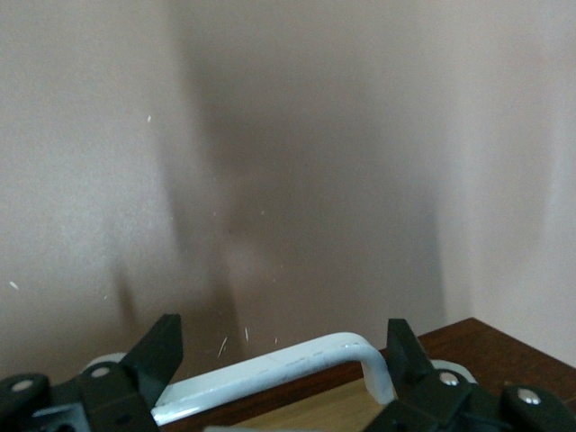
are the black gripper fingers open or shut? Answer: open
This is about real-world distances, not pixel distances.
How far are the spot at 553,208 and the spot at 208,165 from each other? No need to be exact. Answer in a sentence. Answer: From the spot at 553,208 to the spot at 208,165 it is 13 inches.
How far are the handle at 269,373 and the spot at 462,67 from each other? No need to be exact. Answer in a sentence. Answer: The Euclidean distance from the handle at 269,373 to the spot at 462,67 measures 12 inches.
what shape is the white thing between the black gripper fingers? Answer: a long bar with a bent end
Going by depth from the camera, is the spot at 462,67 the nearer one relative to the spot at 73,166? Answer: Nope
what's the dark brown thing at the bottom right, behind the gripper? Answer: a wooden surface
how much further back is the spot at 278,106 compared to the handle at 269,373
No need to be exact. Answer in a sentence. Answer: The spot at 278,106 sits deeper in the scene than the handle at 269,373, by 5 inches.
